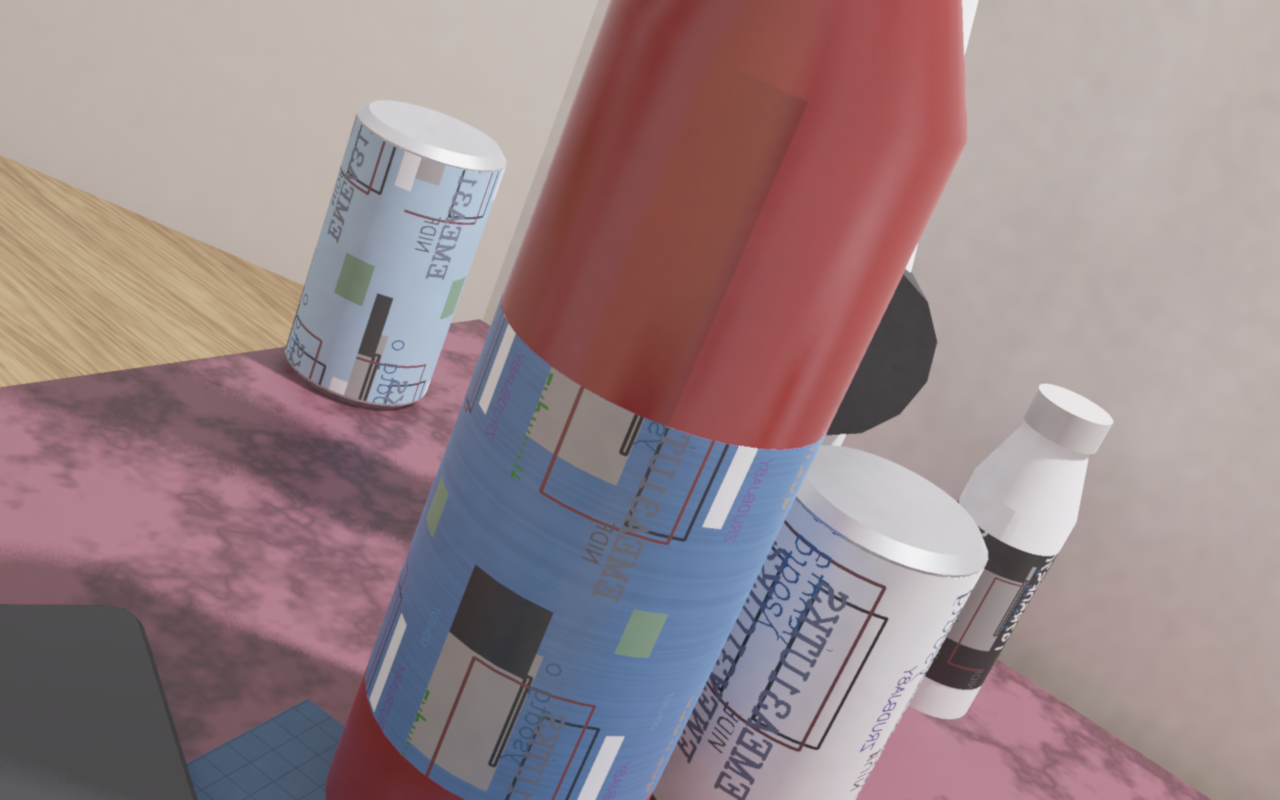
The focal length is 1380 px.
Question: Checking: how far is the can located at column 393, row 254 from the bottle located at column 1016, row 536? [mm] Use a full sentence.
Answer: The bottle located at column 1016, row 536 lies at a distance from the can located at column 393, row 254 of about 275 mm.

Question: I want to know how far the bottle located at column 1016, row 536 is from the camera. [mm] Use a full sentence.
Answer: Seen from the camera, the bottle located at column 1016, row 536 lies at a depth of 523 mm.

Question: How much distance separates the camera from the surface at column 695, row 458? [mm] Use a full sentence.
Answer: From the lens, the surface at column 695, row 458 is about 311 mm away.

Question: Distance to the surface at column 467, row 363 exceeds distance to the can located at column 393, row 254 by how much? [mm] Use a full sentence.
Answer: Behind the can located at column 393, row 254, at a greater camera distance, sits the surface at column 467, row 363, by 117 mm.

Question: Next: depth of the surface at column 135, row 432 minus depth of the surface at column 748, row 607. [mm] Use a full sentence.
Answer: Depth-wise, the surface at column 135, row 432 exceeds the surface at column 748, row 607 by 114 mm.

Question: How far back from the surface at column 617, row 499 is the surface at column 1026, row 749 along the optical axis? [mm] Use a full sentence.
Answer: Along the optical axis, the surface at column 1026, row 749 is offset behind the surface at column 617, row 499 by 245 mm.

